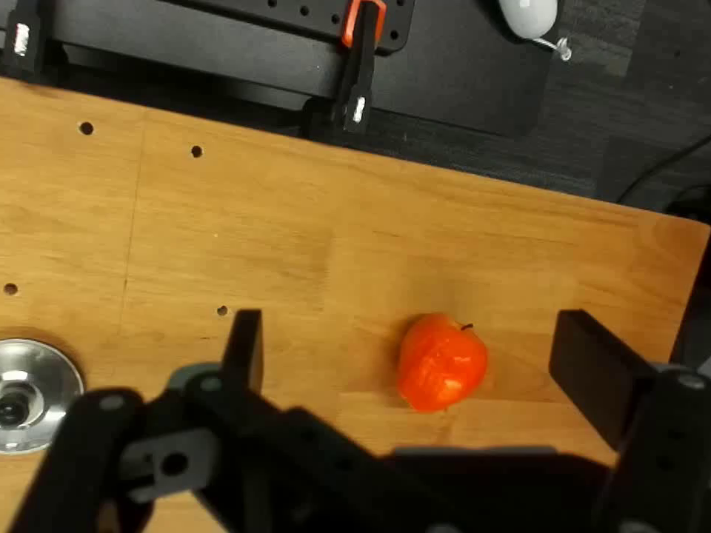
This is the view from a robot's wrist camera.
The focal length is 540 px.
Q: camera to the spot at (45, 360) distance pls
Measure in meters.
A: 0.396 m
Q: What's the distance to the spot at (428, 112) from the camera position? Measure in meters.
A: 0.479 m
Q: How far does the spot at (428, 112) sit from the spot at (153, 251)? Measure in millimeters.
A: 260 mm
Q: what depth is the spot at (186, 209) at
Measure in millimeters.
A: 420 mm
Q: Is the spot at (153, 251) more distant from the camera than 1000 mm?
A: no
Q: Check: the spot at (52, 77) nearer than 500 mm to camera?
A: yes
